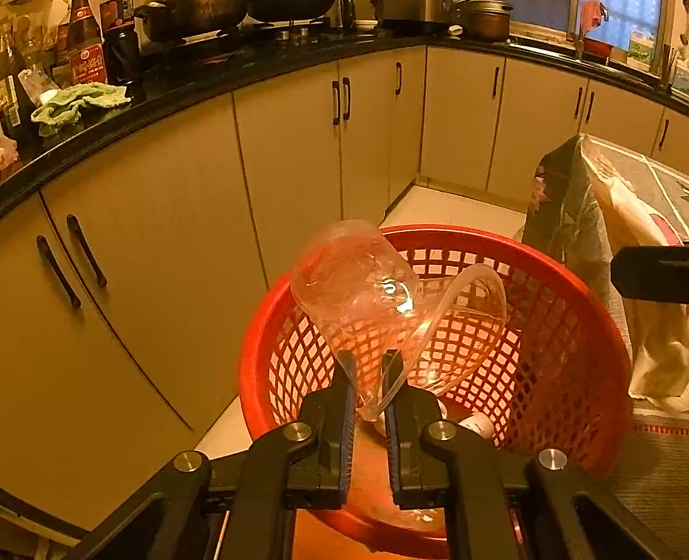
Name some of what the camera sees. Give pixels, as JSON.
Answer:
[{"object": "crushed clear plastic container", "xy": [356, 284]}, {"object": "red mesh basket", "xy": [556, 348]}]

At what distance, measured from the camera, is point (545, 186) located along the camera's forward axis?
22.81 inches

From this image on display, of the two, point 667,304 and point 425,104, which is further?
point 425,104

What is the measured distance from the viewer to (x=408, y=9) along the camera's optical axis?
1191 mm

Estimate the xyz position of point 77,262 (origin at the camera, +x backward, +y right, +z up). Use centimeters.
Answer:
(-41.3, -39.1, 2.1)

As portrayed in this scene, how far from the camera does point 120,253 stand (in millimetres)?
481

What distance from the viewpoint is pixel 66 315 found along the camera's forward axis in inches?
16.25

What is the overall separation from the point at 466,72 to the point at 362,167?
69.0 centimetres

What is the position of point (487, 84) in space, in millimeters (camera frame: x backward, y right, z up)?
(-1261, 597, 828)

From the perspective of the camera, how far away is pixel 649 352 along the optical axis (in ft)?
0.28

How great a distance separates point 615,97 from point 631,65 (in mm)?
609

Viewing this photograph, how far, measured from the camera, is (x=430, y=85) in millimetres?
1391

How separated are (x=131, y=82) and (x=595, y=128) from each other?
1.60m

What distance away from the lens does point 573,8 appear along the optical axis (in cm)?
118.2

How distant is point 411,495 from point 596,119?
160.1 cm

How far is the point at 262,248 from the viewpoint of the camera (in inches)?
32.49

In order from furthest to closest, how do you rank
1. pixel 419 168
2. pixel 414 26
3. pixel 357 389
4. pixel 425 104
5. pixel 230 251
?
pixel 419 168 → pixel 425 104 → pixel 414 26 → pixel 230 251 → pixel 357 389

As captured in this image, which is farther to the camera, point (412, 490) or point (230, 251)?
point (230, 251)
